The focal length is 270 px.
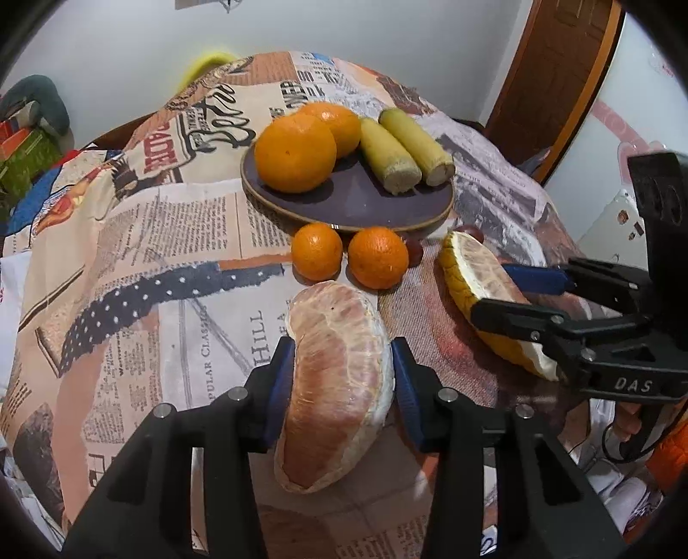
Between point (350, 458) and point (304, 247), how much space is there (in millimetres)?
110

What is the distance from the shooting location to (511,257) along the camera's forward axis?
19.6 centimetres

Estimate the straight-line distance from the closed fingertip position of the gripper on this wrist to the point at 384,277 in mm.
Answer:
45

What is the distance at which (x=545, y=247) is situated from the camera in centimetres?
21.5

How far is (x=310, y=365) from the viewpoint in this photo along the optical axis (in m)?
0.109

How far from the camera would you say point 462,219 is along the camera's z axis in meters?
0.214

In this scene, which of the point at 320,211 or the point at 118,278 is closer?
the point at 118,278

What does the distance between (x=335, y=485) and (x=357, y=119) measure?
27.6 centimetres

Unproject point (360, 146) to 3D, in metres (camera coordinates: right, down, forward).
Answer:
(0.015, -0.128, 0.237)

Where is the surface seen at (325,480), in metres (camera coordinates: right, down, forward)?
(-0.007, 0.077, 0.079)

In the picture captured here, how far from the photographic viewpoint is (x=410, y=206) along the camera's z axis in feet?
0.696

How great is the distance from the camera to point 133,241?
147mm

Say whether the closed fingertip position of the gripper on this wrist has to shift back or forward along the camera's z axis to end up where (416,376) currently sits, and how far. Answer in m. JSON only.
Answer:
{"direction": "back", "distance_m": 0.041}

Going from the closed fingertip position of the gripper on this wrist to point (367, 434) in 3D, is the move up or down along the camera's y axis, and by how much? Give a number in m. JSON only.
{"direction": "down", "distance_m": 0.025}

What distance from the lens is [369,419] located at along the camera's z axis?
0.291 ft

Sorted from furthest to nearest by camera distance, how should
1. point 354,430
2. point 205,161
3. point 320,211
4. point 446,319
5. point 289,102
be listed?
point 289,102
point 205,161
point 320,211
point 446,319
point 354,430

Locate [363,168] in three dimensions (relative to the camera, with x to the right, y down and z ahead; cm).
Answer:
(1.8, -10.5, 24.1)

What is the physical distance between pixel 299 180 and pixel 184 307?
0.116 m

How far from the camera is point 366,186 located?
0.736 ft

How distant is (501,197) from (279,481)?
0.320 m

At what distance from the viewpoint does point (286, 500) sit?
0.084 meters

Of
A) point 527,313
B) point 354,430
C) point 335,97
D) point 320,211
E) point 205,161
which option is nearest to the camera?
point 354,430

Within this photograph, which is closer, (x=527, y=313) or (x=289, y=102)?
(x=527, y=313)

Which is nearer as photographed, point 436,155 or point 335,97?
point 436,155

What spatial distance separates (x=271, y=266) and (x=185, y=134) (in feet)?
0.823

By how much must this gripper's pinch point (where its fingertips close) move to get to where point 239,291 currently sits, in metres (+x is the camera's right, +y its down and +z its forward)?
(-0.061, -0.026, 0.016)

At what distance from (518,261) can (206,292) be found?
240mm
